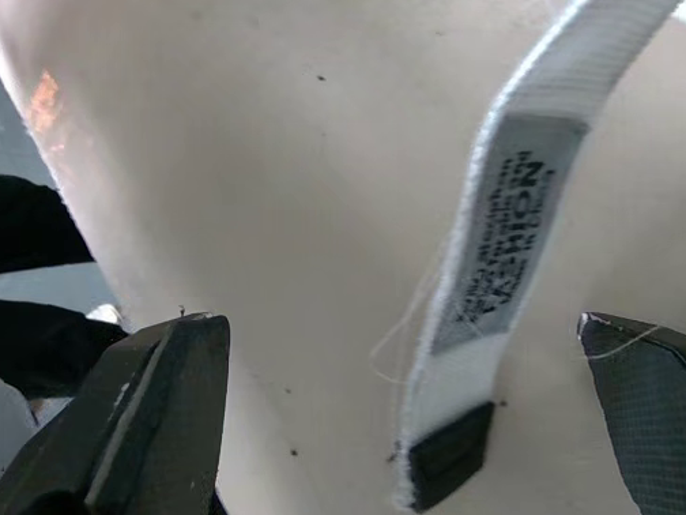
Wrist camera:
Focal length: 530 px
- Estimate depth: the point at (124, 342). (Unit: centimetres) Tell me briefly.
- 7.7 centimeters or so.
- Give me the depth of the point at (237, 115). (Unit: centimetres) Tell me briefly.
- 15.7 centimeters or so.
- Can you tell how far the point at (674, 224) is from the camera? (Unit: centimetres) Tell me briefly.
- 9.1 centimeters, roughly.
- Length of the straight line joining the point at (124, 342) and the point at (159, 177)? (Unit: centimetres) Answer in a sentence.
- I'd say 10.5 centimeters.
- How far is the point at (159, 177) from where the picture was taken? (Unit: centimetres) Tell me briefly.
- Somewhere near 17.1 centimeters.
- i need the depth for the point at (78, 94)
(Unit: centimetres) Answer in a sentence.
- The depth is 20.7 centimeters.
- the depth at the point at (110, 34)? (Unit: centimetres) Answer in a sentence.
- It's about 20.1 centimeters away.
